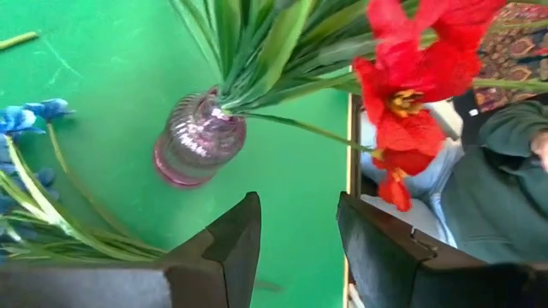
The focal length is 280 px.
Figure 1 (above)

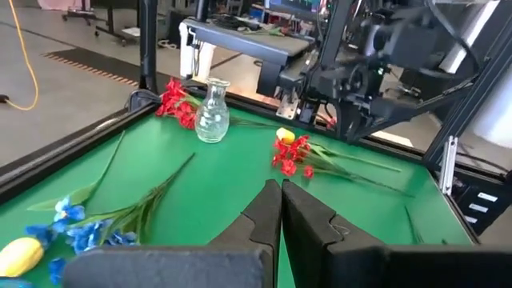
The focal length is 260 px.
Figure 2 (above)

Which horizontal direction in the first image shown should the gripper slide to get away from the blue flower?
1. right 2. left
1
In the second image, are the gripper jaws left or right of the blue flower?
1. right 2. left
1
